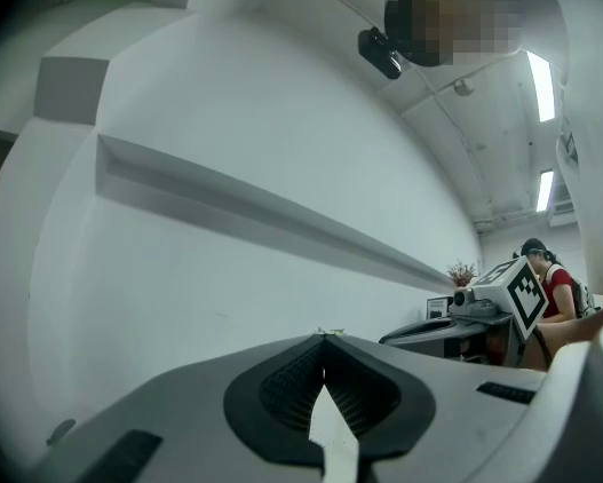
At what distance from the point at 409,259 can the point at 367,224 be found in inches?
19.37

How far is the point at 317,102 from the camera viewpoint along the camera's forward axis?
0.862 meters

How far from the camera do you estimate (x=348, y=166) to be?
2.805ft

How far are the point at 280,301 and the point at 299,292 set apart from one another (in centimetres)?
9.4

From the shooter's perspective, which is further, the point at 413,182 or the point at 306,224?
the point at 413,182

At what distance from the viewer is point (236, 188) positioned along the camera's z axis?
0.628 metres

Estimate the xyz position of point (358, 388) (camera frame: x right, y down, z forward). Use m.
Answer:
(0.026, 0.073, 0.066)

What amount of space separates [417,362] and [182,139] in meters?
0.751

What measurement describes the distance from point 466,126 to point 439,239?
1.639 metres

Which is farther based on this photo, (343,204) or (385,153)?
(385,153)

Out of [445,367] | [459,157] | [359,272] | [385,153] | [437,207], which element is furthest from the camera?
[459,157]

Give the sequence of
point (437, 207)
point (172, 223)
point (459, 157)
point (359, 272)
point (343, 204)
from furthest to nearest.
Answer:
point (459, 157), point (437, 207), point (359, 272), point (343, 204), point (172, 223)

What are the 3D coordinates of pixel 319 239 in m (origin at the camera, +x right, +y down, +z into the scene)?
(0.092, -0.009, 0.873)

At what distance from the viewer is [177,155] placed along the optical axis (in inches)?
18.98

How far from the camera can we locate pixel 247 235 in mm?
713

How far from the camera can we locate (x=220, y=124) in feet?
1.858

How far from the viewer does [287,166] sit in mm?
670

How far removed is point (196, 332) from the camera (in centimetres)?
54.7

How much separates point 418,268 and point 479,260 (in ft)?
10.280

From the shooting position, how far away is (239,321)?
62.6cm

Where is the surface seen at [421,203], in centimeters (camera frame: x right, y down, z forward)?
(101.9, -34.0, 125.6)

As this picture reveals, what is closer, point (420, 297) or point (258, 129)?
point (258, 129)

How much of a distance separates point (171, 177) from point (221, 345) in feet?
2.206
